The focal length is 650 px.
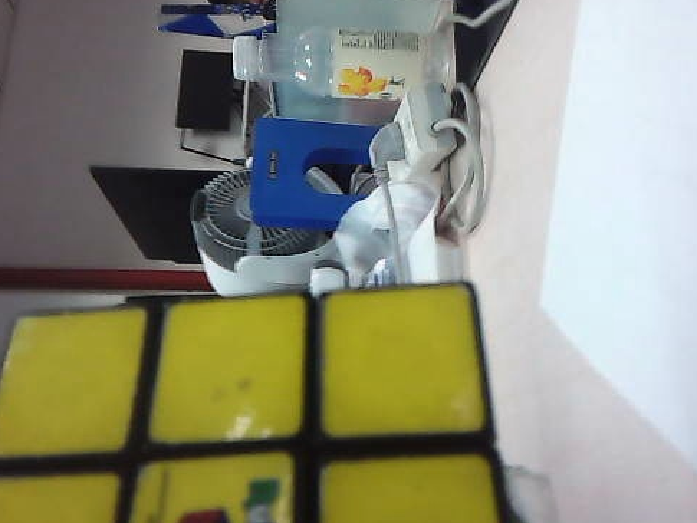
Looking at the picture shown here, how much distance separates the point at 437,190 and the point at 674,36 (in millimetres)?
337

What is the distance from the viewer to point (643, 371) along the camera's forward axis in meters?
0.265

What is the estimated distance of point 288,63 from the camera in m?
0.610

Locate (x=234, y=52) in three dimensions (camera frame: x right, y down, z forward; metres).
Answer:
(-0.106, -0.196, 0.608)

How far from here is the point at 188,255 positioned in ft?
5.811

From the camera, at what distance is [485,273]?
48.8cm

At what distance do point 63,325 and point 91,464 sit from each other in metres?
0.018

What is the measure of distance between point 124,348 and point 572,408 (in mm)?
300

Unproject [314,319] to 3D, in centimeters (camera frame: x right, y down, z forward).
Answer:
(-0.4, 0.7, 7.5)

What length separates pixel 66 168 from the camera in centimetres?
369.3

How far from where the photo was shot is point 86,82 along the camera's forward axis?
12.673ft

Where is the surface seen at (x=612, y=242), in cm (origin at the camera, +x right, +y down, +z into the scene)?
(11.7, -0.9, 29.0)

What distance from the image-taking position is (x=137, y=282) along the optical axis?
3.350 meters

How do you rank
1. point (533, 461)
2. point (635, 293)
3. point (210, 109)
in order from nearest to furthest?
1. point (635, 293)
2. point (533, 461)
3. point (210, 109)

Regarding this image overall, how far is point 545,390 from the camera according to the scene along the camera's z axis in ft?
1.212

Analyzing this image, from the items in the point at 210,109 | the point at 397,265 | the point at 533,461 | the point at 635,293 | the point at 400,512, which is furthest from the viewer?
the point at 210,109

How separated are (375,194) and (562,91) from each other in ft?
1.211

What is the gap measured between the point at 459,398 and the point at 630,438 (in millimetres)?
242

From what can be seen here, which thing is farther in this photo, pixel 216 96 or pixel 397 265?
pixel 216 96

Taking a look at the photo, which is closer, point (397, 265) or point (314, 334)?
point (314, 334)

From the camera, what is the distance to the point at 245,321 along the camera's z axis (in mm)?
76

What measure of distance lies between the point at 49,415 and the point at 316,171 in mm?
839

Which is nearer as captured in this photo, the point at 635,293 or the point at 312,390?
the point at 312,390
